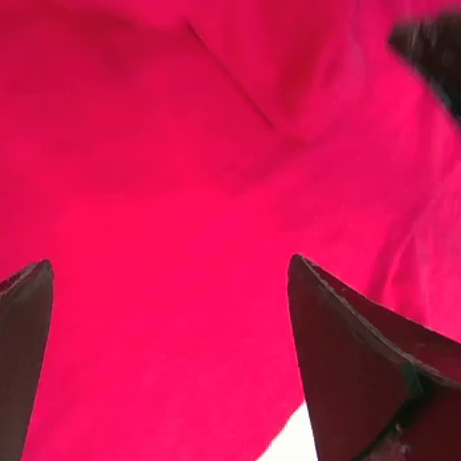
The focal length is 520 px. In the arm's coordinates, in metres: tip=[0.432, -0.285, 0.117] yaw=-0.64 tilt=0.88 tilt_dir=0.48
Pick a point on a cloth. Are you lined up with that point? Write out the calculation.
Cloth: pixel (137, 86)
Where the gripper would land if lowered straight down: (69, 224)
Gap right in the image ≈ 0.033 m
Gap up in the image ≈ 0.062 m
Image right, in the arm's axes = (cos(yaw), sin(yaw)) = (cos(-0.64), sin(-0.64)) = (0.802, -0.597)
Image up, in the arm's axes = (-sin(yaw), cos(yaw)) = (0.597, 0.802)
Move = gap right × image right + gap up × image up = 0.033 × (0.802, -0.597) + 0.062 × (0.597, 0.802) = (0.063, 0.030) m
Goal = tip + move = (0.432, -0.285) + (0.063, 0.030) = (0.495, -0.255) m
Length of the move = √(0.063² + 0.030²) = 0.070 m
Lined up (within 0.02 m)? 0.070 ≥ 0.02, so no
